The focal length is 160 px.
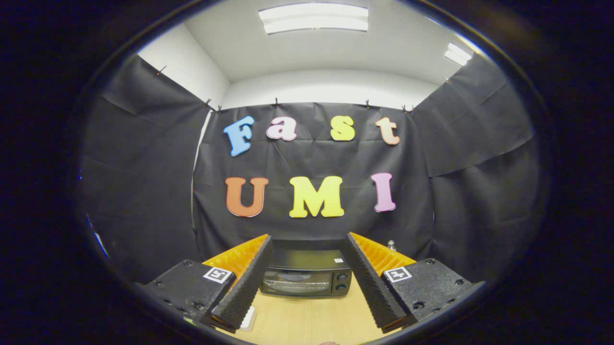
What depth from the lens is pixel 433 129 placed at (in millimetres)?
1019

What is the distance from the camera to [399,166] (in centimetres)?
110.0

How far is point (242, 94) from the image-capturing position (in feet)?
5.824

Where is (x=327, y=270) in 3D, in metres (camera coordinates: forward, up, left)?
(0.435, -0.345, -0.056)

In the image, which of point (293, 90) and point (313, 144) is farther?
point (293, 90)

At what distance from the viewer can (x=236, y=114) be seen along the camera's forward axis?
121.4 cm

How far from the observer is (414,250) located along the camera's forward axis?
2.858 feet

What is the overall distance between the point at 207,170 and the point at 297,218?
2.526ft

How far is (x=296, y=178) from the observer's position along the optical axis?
1.059 metres

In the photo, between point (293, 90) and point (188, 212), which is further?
point (293, 90)

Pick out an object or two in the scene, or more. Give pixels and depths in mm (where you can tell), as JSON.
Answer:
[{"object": "black toaster oven", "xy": [305, 276], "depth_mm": 413}, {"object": "wooden table", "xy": [307, 318]}]

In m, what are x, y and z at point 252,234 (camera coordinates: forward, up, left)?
(0.903, -0.405, 0.374)

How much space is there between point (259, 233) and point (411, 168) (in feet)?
4.173

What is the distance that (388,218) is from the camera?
969mm

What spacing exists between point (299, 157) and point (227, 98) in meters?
1.770

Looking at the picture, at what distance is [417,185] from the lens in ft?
3.433

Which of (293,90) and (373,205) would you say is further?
(293,90)

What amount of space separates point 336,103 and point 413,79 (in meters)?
2.007
